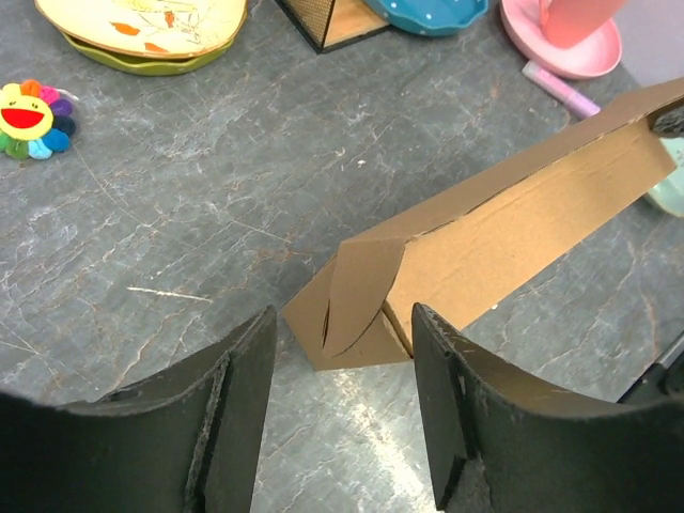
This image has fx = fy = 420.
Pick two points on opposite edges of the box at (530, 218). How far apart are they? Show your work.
Real size ≈ 30.5 cm
Edges: (299, 340), (663, 149)
Size in pixels = √((663 - 299)² + (340 - 149)²) = 411 px
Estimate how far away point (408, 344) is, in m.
0.193
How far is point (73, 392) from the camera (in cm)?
30.6
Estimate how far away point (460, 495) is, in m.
0.083
